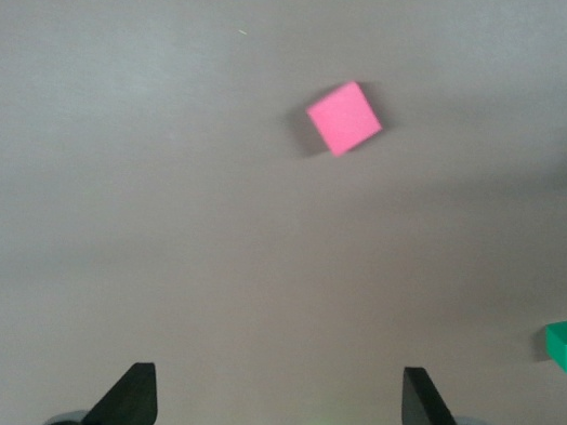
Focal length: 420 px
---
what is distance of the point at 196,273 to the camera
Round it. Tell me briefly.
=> About 58cm from the camera.
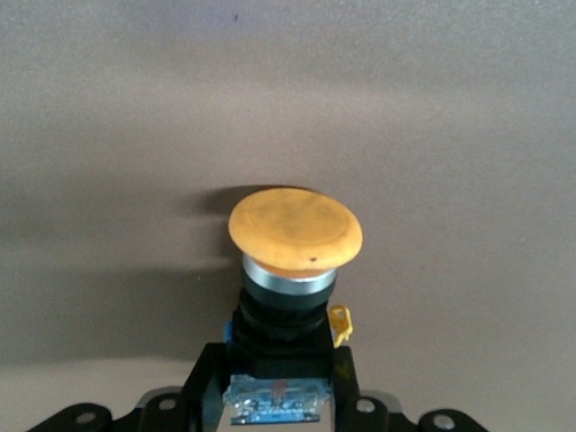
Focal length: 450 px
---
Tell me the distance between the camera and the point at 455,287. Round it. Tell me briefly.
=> About 17cm from the camera.
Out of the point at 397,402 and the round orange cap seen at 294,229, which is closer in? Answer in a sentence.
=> The round orange cap seen at 294,229 is in front.
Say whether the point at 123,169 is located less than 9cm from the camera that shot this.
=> No
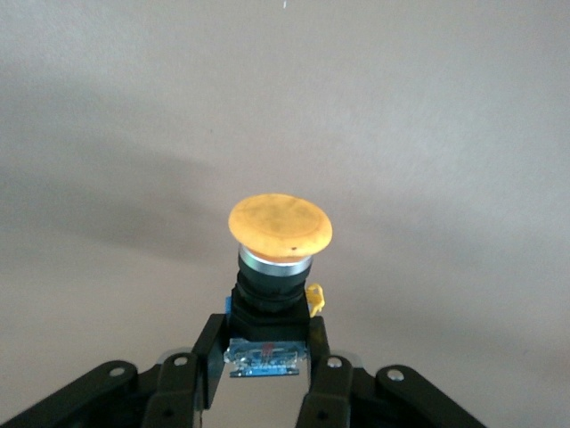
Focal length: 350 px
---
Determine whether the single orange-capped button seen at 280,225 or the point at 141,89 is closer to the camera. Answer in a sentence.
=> That's the single orange-capped button seen at 280,225.
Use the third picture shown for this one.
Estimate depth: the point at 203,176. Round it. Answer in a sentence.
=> The point at 203,176 sits about 28cm away.
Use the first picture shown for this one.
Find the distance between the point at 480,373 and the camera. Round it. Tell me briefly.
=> 61cm.
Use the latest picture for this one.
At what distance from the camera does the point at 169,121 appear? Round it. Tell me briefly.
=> 26cm.
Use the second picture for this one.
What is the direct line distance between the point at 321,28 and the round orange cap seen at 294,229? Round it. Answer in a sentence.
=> That's roughly 6cm.
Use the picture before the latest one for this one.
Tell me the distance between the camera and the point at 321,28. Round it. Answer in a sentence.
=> It's about 12cm away.
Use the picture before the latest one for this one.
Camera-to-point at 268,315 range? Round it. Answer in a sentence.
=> Its depth is about 14cm.
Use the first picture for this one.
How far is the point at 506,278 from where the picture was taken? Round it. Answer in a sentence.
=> The camera is 56cm from the point at 506,278.
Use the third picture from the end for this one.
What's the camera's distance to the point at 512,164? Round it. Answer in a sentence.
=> It's about 52cm away.
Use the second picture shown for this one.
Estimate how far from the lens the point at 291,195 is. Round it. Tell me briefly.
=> 14cm from the camera.
